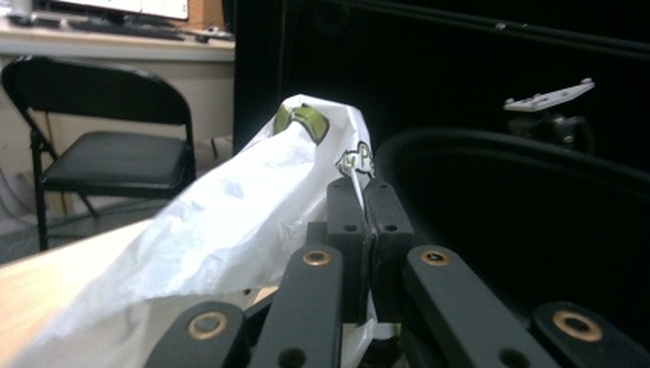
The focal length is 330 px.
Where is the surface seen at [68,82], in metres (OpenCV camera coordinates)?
(-0.668, -0.265, 0.856)

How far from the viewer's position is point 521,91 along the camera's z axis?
1.068 metres

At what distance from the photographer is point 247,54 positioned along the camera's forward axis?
139.5 centimetres

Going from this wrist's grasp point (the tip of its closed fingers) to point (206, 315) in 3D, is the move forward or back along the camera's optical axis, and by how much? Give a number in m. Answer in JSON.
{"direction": "back", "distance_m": 0.054}

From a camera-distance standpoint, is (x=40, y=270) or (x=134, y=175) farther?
(x=134, y=175)

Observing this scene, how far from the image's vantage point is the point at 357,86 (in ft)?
4.763

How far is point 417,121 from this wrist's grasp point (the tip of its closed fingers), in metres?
1.290

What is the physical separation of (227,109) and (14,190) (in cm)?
95.6

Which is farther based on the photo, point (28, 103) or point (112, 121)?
point (112, 121)

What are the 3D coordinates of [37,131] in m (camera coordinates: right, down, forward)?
(-0.856, -0.157, 0.980)

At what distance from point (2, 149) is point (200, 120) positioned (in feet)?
2.434

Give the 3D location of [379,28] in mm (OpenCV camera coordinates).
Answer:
(214, -621, 1322)

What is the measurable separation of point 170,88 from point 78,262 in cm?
59.8

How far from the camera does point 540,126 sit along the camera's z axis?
12.23 inches

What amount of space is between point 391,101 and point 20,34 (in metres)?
1.300

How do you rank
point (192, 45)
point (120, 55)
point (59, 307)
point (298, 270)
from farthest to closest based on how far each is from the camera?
point (192, 45) → point (120, 55) → point (59, 307) → point (298, 270)

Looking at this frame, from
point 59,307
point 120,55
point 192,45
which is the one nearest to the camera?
point 59,307

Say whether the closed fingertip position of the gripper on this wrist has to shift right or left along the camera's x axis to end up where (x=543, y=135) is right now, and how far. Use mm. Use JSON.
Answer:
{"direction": "right", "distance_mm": 197}

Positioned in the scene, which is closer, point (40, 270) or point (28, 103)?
point (40, 270)

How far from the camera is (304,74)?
1588mm

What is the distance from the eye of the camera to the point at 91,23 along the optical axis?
4.549 feet

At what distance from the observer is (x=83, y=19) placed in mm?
1411

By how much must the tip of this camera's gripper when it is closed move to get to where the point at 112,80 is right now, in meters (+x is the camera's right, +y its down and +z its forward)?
(-0.563, -0.277, 0.744)

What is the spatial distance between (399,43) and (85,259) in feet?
4.027

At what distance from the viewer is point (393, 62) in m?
1.319

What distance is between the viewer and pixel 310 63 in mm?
1569

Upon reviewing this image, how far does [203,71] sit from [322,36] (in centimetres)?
58.4
